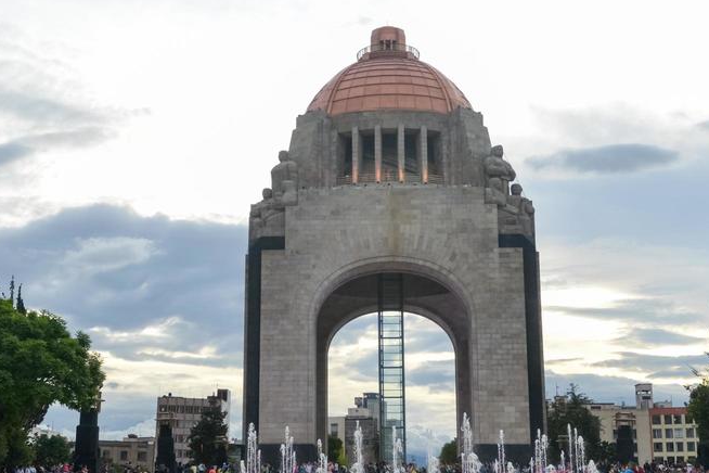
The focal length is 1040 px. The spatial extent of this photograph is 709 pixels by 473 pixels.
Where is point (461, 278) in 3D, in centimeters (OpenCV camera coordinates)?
(493, 191, 4775)

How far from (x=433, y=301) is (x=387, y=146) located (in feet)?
28.6

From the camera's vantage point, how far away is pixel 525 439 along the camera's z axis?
147ft

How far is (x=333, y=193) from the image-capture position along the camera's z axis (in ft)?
161

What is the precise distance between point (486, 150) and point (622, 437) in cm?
1664

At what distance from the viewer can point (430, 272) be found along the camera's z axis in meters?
48.2

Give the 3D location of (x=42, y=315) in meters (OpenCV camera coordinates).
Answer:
(-13.18, 3.33, 44.78)

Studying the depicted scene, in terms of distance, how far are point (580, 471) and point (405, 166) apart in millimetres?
17387

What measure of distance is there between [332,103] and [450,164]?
7.22 m

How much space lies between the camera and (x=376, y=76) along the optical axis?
5475cm

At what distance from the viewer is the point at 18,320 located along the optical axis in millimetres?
43201

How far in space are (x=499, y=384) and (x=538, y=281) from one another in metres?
5.64

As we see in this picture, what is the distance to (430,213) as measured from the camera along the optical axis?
48.4 metres

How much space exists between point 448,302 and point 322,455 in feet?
43.4

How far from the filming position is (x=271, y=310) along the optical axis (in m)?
47.7

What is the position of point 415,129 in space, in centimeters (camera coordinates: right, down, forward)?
(312, -539, 5257)

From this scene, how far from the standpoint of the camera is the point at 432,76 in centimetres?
5561

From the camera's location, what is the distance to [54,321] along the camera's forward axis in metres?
44.7
